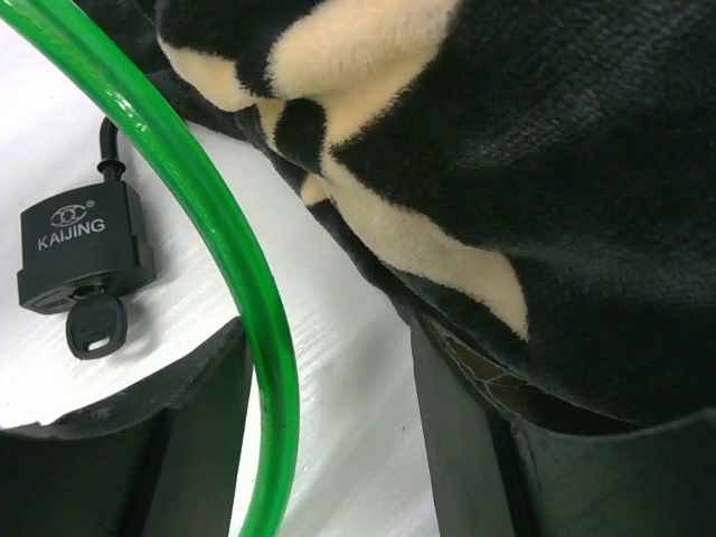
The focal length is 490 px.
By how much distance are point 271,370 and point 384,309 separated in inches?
3.61

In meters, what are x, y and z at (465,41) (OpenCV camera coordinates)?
(0.020, -0.042, 0.089)

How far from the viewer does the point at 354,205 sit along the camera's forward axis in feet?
0.458

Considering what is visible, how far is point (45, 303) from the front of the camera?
0.205 m

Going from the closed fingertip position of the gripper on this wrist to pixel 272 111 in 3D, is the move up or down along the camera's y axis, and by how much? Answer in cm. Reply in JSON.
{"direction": "up", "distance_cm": 6.6}

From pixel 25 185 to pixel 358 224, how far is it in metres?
0.200

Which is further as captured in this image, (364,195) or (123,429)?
(364,195)

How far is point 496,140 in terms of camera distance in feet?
0.314

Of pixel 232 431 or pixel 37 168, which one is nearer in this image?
pixel 232 431

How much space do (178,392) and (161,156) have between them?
0.052 m

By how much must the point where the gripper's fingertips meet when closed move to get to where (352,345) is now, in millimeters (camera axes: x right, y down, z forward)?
(6, 16, 61)

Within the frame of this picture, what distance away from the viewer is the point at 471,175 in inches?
4.06

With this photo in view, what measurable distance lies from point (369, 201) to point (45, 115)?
0.224 m

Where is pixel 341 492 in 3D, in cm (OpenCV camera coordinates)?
(-0.7, 9.0, 19.4)

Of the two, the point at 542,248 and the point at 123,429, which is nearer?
the point at 123,429

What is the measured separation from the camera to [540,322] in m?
0.125

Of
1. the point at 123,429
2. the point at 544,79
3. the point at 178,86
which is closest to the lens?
the point at 123,429

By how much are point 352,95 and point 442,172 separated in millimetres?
27

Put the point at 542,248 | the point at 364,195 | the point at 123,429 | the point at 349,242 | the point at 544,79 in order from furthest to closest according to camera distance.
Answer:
the point at 349,242 → the point at 364,195 → the point at 542,248 → the point at 544,79 → the point at 123,429

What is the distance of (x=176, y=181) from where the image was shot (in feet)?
0.353

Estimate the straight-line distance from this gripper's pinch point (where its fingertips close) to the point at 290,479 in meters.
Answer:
0.049

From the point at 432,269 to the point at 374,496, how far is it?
0.345 ft

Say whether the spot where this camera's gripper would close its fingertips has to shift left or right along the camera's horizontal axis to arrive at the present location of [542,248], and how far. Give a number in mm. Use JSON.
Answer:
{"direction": "right", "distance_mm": 48}

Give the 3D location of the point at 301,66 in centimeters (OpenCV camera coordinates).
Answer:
(-1.4, -4.8, 11.5)

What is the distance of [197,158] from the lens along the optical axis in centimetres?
10.8

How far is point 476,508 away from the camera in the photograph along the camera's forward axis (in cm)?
7.8

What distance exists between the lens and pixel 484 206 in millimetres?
107
